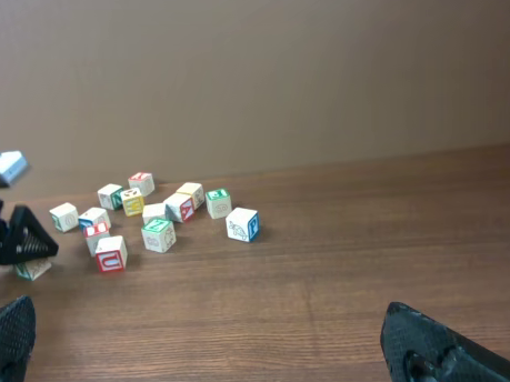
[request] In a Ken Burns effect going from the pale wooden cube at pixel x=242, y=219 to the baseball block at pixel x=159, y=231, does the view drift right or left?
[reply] left
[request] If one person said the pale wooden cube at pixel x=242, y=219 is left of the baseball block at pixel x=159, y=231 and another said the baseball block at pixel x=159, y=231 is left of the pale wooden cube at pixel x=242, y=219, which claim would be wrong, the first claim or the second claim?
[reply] the first claim
